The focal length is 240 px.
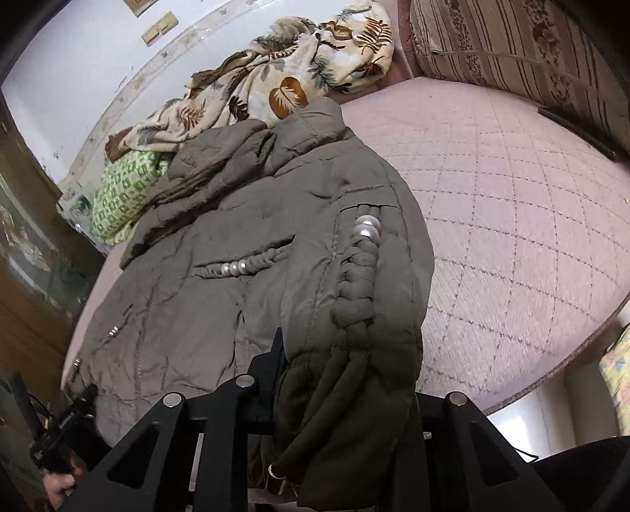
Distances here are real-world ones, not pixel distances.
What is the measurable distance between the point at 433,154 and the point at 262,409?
0.261 meters

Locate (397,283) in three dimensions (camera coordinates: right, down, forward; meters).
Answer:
(0.032, 0.005, 0.086)

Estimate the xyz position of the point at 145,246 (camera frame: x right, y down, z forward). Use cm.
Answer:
(-30.6, -4.5, 36.9)

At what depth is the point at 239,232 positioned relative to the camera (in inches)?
8.31

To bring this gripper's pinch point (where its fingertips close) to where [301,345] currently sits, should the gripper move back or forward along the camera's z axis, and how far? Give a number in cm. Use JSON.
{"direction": "back", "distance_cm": 4.7}

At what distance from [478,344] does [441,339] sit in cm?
2.2

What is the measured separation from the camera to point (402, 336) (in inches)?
2.93

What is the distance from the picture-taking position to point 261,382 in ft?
0.262

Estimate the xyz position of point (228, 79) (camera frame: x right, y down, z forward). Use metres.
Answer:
(-0.256, -0.595, 0.546)

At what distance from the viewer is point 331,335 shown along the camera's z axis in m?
0.080

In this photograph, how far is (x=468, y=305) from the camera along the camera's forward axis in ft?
0.382

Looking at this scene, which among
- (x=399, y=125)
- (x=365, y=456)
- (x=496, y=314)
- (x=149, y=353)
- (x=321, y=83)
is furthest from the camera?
(x=321, y=83)

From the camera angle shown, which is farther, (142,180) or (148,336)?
(142,180)

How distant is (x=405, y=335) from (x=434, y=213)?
0.126m

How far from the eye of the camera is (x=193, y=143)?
1.302 feet

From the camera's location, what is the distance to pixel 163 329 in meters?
0.181

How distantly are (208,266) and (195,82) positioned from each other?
85.1cm

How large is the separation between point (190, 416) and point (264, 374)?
3.2cm

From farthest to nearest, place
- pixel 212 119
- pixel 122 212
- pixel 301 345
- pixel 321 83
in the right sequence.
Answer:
pixel 122 212 → pixel 212 119 → pixel 321 83 → pixel 301 345

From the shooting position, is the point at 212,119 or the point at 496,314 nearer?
the point at 496,314

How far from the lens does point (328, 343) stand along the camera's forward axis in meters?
0.079

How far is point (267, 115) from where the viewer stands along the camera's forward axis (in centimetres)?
56.9

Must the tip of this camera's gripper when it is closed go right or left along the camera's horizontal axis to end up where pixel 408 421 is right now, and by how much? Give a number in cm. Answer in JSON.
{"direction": "right", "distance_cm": 2.8}

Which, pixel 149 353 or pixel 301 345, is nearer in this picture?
pixel 301 345

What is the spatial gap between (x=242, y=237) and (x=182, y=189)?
0.218 meters

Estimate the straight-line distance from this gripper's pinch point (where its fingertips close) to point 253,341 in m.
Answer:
0.035

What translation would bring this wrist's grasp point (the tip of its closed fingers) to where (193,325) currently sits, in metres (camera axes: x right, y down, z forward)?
(-0.089, 0.004, 0.035)
